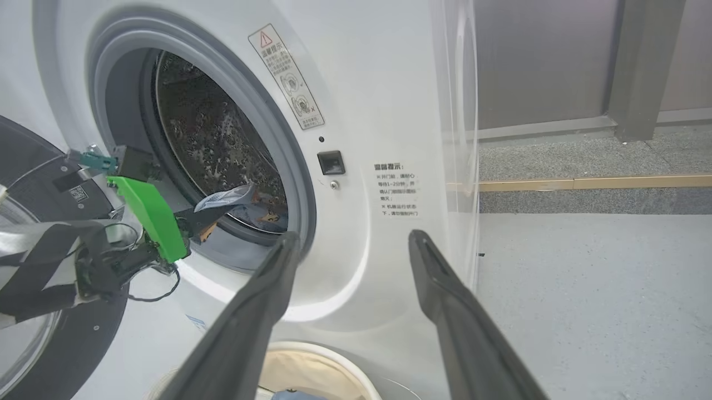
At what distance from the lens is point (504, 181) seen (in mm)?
816

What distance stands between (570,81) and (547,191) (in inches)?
17.08

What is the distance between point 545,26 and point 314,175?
3.388 ft

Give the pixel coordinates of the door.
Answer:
(23, 152)

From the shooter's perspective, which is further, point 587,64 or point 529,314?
point 587,64

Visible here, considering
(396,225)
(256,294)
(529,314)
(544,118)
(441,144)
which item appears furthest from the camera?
(544,118)

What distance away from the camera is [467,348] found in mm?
63

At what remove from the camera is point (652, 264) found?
0.587 meters

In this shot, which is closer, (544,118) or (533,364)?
(533,364)

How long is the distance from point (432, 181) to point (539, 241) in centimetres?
71.3

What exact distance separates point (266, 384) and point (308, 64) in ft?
1.536

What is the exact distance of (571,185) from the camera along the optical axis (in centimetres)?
75.7

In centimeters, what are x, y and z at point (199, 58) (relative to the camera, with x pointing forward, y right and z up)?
(23.0, -13.1, 12.0)

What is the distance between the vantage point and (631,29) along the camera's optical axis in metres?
0.729

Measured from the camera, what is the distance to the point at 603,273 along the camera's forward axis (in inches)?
23.73

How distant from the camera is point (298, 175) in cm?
26.4

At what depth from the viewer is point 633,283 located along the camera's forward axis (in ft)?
1.847

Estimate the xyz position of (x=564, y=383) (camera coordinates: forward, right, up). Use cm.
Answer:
(44.1, 36.3, -31.8)
